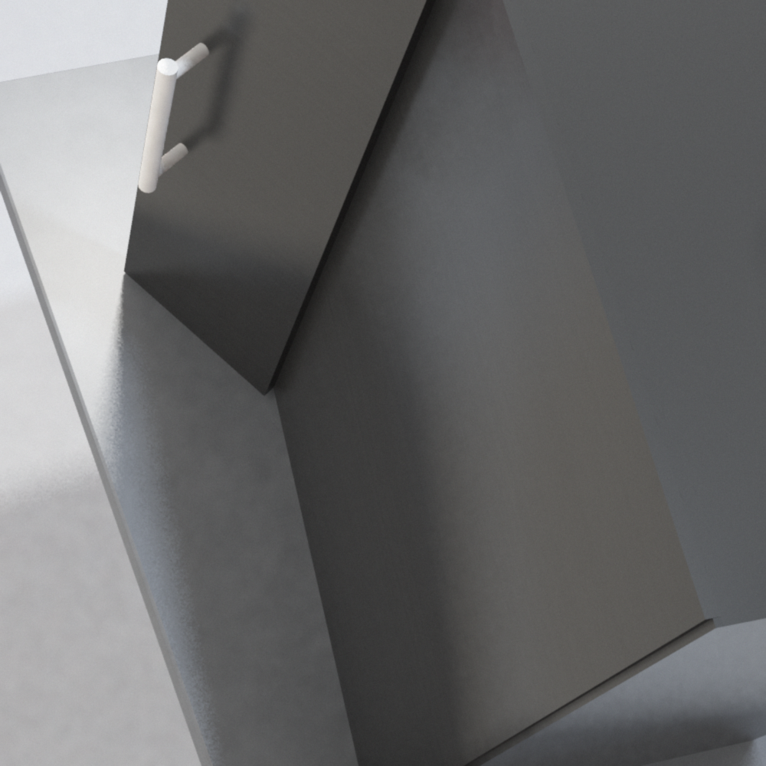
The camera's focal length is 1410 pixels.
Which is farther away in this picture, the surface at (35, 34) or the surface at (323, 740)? the surface at (35, 34)
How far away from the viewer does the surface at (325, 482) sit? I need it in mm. 921mm
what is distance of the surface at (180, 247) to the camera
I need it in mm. 948mm
